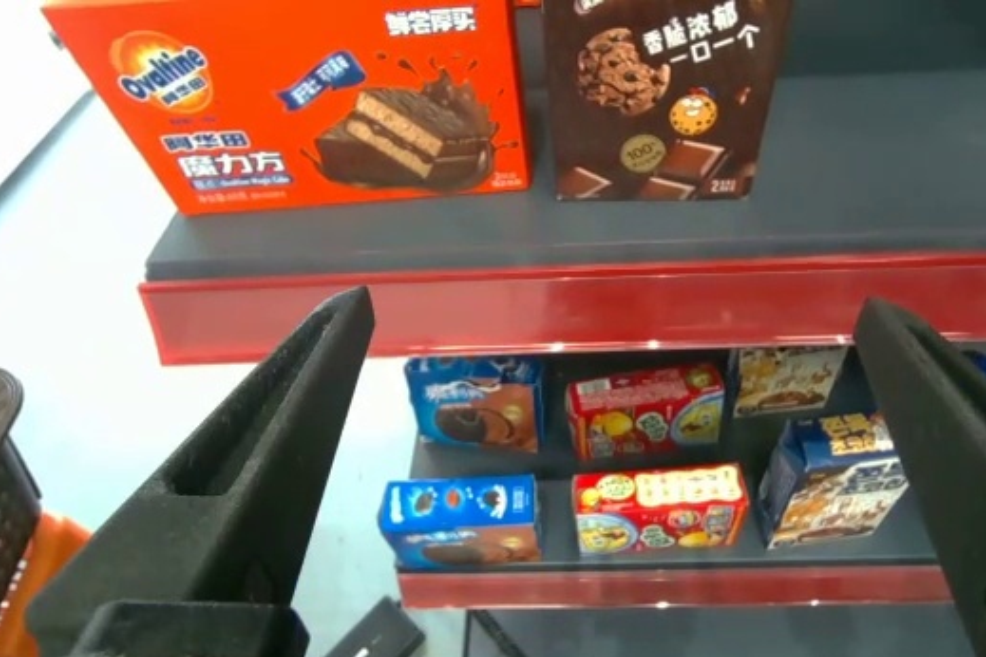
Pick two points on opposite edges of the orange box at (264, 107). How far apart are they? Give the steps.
Real span ≈ 16.6 cm
Edge pixels: (109, 107), (519, 107)
Span in the image = 519 - 109 = 410 px
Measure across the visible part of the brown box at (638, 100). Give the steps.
Real span ≈ 8.3 cm
Edge pixels: (551, 100), (770, 100)
Span in the image = 770 - 551 = 219 px
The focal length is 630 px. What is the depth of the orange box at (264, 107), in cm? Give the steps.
Depth = focal length * real span / span in the image = 630 * 16.6 / 410 = 25.5 cm
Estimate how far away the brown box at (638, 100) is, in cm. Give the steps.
Depth = focal length * real span / span in the image = 630 * 8.3 / 219 = 23.9 cm
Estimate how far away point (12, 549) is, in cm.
34.1
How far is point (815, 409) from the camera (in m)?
0.66
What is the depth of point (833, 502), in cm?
50.8
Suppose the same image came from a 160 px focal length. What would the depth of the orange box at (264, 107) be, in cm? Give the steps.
Depth = focal length * real span / span in the image = 160 * 16.6 / 410 = 6.5 cm
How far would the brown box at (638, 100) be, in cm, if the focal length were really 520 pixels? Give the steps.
Depth = focal length * real span / span in the image = 520 * 8.3 / 219 = 19.7 cm
